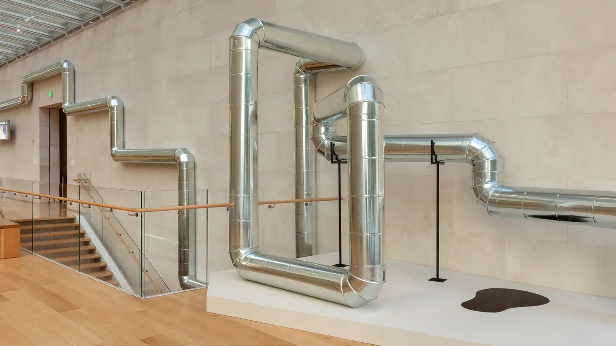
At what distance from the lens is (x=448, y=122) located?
15.7 feet

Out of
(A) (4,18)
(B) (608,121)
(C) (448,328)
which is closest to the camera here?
(C) (448,328)

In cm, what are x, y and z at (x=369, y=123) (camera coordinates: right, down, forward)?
(44, -35, 349)

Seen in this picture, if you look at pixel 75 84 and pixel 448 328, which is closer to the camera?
pixel 448 328

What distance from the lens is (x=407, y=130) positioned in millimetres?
5129

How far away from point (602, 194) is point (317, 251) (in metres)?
3.21

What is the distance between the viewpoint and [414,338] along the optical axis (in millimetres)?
3072

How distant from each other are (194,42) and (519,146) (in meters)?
5.37

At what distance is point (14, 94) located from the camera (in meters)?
14.5

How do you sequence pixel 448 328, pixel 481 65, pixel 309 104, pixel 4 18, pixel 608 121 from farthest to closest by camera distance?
pixel 4 18
pixel 309 104
pixel 481 65
pixel 608 121
pixel 448 328

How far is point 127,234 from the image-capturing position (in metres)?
4.84

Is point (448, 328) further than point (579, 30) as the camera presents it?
No

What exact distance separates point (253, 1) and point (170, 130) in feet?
9.05

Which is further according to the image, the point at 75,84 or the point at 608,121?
the point at 75,84

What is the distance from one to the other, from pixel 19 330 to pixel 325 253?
10.5 feet

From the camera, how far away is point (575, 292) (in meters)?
4.01

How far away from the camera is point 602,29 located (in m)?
3.84

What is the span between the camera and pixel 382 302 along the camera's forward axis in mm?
3707

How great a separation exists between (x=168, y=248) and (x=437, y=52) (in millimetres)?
3300

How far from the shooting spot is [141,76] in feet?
29.6

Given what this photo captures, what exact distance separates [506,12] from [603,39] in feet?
2.80

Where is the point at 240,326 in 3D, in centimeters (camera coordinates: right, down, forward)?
(-50, 113, 358)

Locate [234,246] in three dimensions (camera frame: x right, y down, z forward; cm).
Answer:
(-68, 69, 452)
